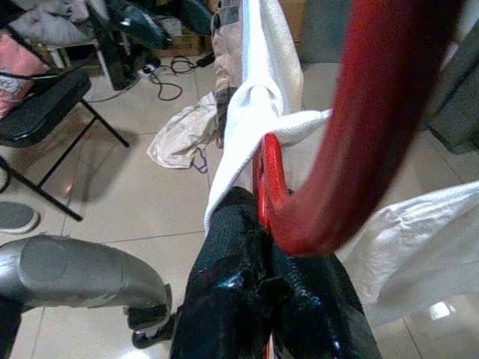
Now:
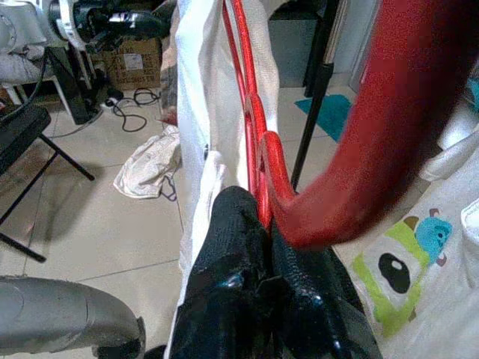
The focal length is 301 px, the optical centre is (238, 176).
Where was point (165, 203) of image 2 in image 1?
[196, 175]
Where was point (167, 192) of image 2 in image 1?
[198, 164]
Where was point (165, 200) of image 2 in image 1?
[195, 171]
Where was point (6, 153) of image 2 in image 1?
[50, 116]
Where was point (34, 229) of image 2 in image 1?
[73, 190]
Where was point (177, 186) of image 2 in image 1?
[208, 159]
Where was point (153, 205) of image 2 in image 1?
[183, 175]
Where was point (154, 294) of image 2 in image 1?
[180, 261]
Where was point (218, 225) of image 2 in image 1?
on the gripper
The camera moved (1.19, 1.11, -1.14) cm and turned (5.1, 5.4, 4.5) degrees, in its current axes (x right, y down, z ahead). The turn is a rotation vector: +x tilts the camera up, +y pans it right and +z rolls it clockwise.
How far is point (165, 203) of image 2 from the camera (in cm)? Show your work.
Match in image 1: (196, 175)
Lens distortion: small
With the camera's turn undone = (196, 175) rotated by (-5.1, -5.4, -4.5) degrees = (167, 207)
Shift in y = 207 - 203 = 4 px, too small to triangulate
Depth ≈ 119.8 cm
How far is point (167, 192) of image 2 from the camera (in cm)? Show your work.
Match in image 1: (198, 164)
Lens distortion: small
With the camera's turn undone = (198, 164) rotated by (-5.1, -5.4, -4.5) degrees = (169, 195)
Shift in y = 195 - 192 = 3 px, too small to triangulate
Depth ≈ 123.9 cm
